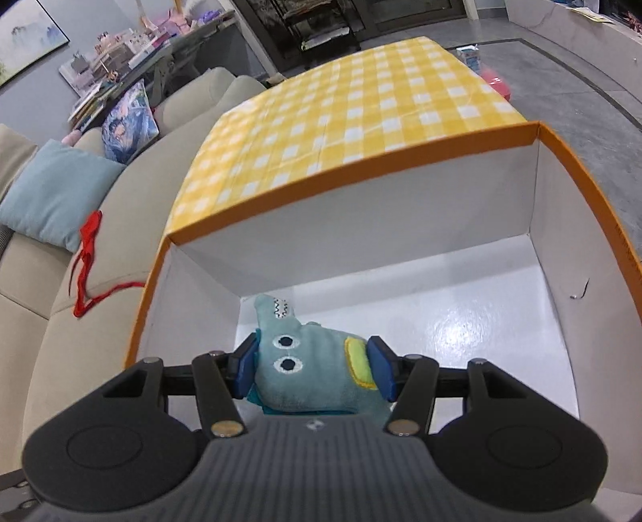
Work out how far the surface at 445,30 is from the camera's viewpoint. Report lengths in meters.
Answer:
1.453 m
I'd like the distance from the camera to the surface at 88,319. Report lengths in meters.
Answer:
0.476 m
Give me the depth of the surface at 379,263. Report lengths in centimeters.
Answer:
24.5 cm
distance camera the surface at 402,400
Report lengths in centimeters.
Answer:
7.5 cm
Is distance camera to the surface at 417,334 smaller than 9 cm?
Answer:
no
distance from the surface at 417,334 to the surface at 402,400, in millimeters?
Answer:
147 mm
